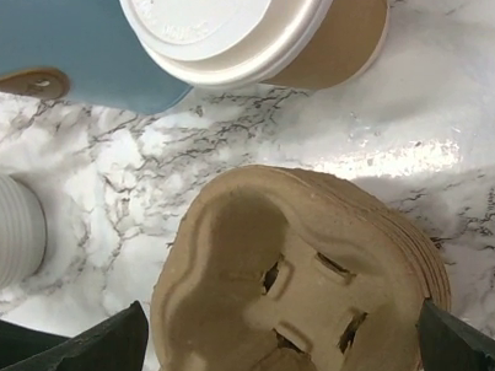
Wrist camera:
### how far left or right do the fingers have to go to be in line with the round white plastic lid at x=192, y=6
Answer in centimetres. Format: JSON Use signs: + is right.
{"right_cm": -2.9}

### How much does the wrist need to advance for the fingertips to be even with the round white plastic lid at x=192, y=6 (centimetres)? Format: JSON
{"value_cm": 8.5}

